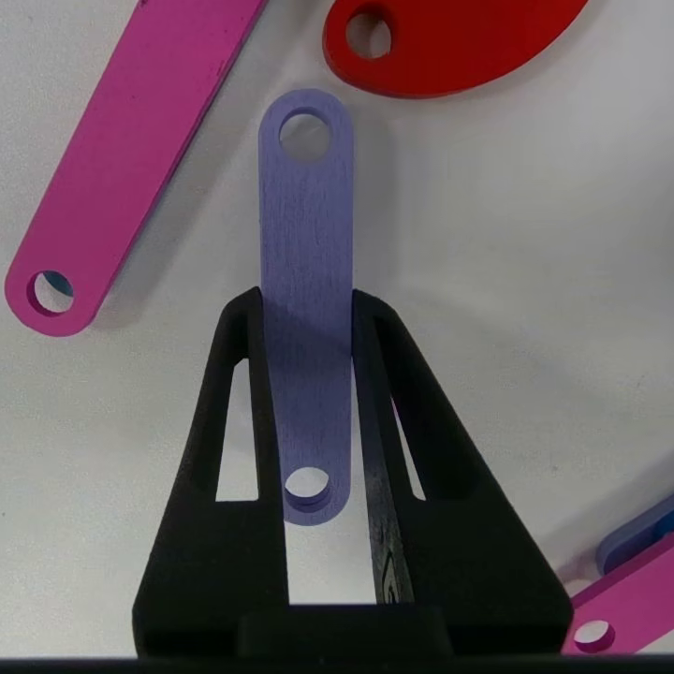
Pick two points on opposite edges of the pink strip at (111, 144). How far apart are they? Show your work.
Real size ≈ 2.1 cm
Opposite edges: (77, 126), (169, 176)
Size in the image = √((169 − 77)² + (176 − 126)²) = 105 px
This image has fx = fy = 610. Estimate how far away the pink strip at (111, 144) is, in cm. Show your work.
Distance from the camera = focal length × real size / size in the image = 610 × 2.1 / 105 = 12.2 cm
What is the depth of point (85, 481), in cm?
14.8
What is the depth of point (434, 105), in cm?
12.5
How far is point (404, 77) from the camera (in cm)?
11.7
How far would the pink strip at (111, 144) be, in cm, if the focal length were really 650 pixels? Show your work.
Distance from the camera = focal length × real size / size in the image = 650 × 2.1 / 105 = 13.0 cm
